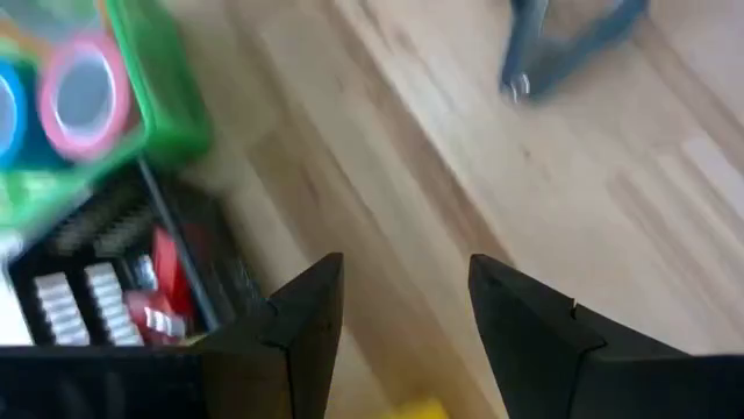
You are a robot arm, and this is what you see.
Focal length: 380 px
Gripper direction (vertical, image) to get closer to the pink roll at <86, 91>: up.
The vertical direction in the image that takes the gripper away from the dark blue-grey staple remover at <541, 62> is down.
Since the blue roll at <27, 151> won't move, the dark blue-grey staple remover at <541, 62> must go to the left in the image to meet it.
